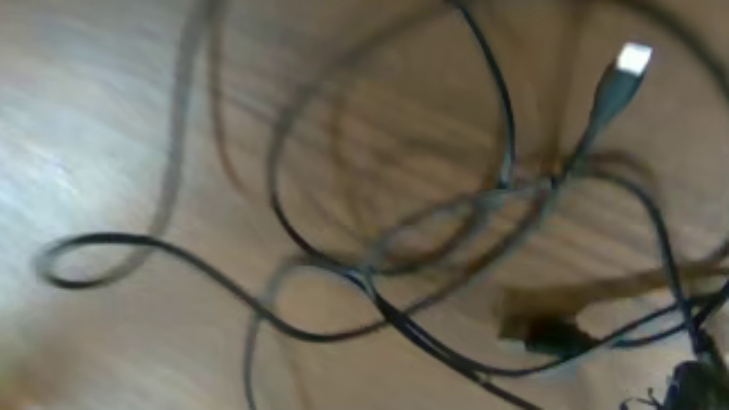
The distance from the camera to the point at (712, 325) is 10.7in.
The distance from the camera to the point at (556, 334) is 11.6in.
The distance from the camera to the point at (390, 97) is 11.2in.
